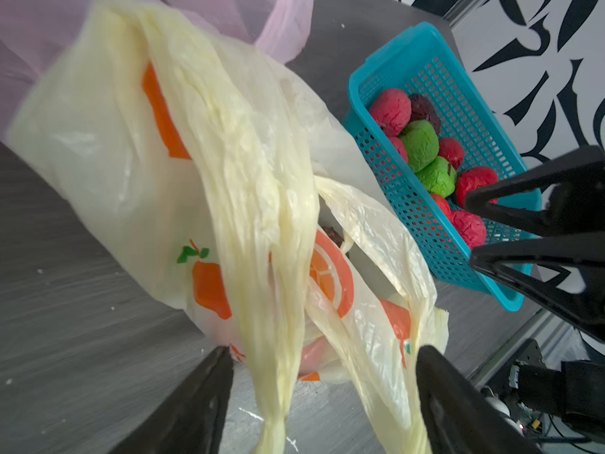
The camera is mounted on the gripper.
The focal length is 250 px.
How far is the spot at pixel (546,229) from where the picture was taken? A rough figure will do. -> Roughly 7 inches
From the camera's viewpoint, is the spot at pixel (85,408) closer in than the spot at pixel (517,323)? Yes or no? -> Yes
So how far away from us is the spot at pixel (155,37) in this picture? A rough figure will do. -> Roughly 3 inches
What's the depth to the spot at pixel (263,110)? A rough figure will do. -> Roughly 4 inches
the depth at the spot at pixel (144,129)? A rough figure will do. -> Roughly 4 inches
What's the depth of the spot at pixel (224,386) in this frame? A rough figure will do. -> Roughly 4 inches
